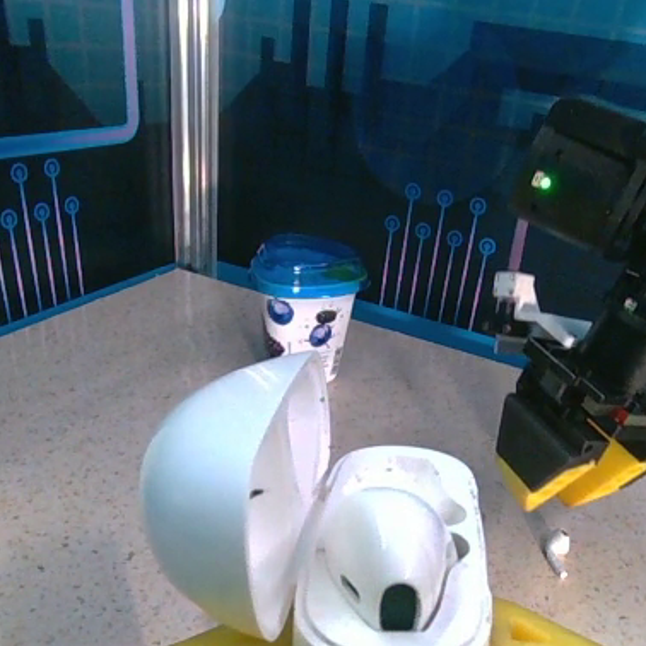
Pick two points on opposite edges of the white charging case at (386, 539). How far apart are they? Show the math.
Physical size ~ 3.2 cm
Edges: (258, 636), (472, 476)
Size in pixels = sqrt((472 - 258)**2 + (636 - 476)**2) = 267 px
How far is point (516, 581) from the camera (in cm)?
39.9
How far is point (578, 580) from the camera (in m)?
0.407
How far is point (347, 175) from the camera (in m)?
0.735
